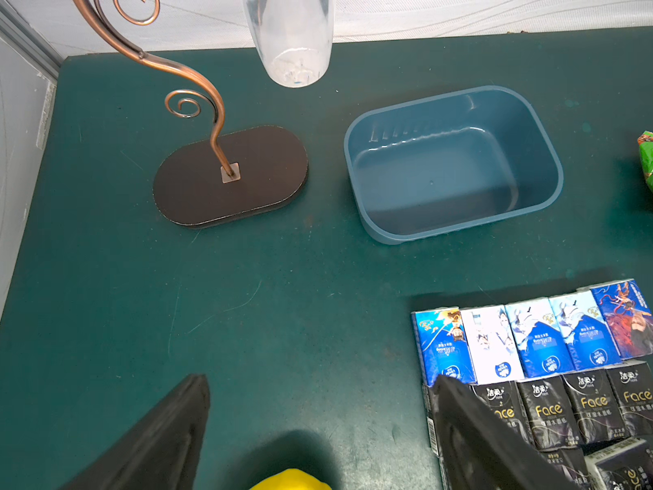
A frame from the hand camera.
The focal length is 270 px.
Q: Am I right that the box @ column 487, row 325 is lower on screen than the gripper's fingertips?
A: No
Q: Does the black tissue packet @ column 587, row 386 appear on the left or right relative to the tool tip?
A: Right
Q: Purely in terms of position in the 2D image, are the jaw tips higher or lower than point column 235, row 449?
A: Higher
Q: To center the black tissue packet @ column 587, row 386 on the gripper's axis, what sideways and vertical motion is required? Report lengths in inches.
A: Right: 11.1 inches / down: 6.9 inches
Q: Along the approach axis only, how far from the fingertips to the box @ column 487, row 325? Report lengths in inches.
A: 6.6 inches
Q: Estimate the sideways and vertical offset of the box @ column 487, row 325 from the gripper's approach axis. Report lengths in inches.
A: Right: 7.3 inches / down: 5.1 inches
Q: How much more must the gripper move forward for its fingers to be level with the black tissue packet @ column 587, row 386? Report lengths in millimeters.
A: 130 millimeters
